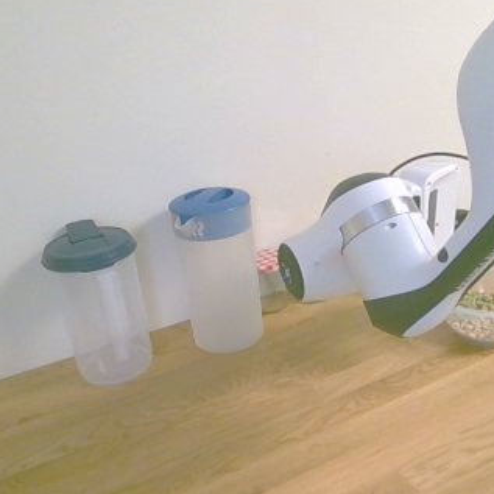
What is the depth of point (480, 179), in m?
0.513
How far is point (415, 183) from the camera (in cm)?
76.1
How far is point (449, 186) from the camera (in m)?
0.792
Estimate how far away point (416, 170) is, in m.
0.772
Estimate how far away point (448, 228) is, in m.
0.818
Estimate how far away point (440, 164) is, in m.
0.781
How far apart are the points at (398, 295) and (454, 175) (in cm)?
24.7
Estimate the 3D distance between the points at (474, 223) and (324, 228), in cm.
18.3
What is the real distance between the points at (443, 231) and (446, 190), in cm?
5.6
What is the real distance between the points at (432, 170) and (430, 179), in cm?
1.4
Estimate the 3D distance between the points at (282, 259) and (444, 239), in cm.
24.0
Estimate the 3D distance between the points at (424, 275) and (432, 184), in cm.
20.8
